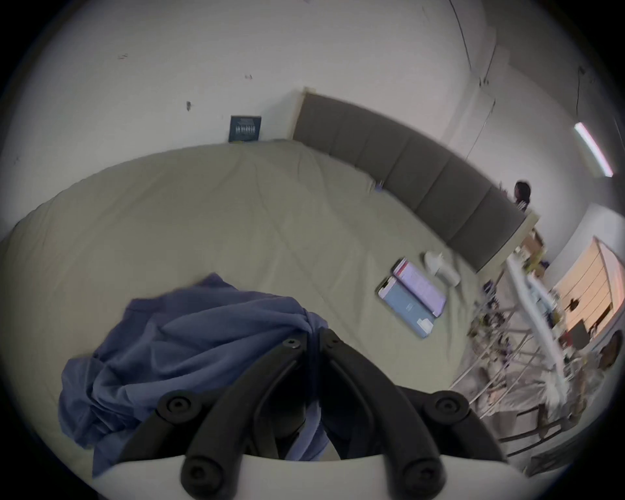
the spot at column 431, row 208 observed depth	0.531 meters
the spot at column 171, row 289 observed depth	0.204 meters
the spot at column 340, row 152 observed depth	0.711 meters
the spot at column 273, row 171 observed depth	0.485 meters
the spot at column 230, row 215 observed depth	0.329 meters
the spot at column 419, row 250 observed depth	0.411 meters
